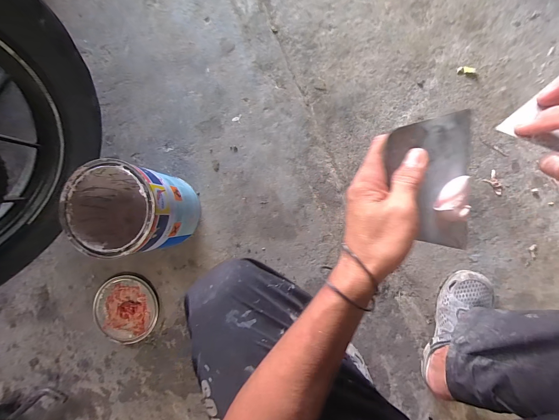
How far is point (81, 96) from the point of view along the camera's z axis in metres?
0.469

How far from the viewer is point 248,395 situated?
253mm

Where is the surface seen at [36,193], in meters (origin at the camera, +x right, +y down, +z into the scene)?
(-0.499, -0.033, 0.552)

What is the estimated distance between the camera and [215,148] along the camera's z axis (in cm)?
64.4

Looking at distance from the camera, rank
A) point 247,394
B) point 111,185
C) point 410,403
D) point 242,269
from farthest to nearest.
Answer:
point 410,403 > point 111,185 > point 242,269 > point 247,394

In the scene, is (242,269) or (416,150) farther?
(242,269)

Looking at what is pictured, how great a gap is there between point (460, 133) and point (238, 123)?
477 millimetres

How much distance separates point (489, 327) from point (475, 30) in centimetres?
64.5

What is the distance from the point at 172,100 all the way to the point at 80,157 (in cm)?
23.8

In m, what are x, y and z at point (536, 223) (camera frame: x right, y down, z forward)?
(0.575, 0.030, 0.603)

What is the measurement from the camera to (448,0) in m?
0.629

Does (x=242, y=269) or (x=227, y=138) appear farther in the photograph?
(x=227, y=138)

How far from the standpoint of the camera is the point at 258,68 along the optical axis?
0.644 m

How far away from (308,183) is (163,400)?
623 mm

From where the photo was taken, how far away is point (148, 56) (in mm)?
655

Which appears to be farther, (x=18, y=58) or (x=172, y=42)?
(x=172, y=42)

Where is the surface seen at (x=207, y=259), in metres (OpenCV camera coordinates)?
(-0.173, 0.119, 0.648)

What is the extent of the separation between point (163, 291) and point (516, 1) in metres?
1.063

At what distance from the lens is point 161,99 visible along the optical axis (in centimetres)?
64.8

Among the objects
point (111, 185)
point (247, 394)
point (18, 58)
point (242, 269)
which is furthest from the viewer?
point (111, 185)

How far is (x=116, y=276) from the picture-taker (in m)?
0.688

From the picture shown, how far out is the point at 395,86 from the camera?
63.7cm

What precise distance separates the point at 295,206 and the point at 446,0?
0.597m
